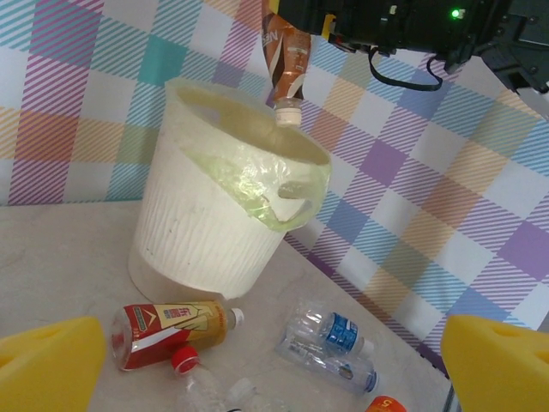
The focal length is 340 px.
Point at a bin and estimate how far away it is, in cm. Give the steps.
Location: (206, 232)
Edge pixels: (146, 185), (309, 219)
Span in pixels = √((309 − 146)² + (219 − 185)²) = 167 px
Actual span ≈ 23.9 cm
Distance = focal length × actual span ÷ span in pixels = 340 × 23.9 ÷ 167 = 48.7 cm
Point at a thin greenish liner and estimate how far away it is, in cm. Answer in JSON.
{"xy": [249, 193], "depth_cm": 40.9}
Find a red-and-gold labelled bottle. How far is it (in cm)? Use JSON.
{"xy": [172, 330], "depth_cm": 41.5}
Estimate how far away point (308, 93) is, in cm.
92.6
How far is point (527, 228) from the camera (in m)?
0.659
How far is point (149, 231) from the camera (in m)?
0.489
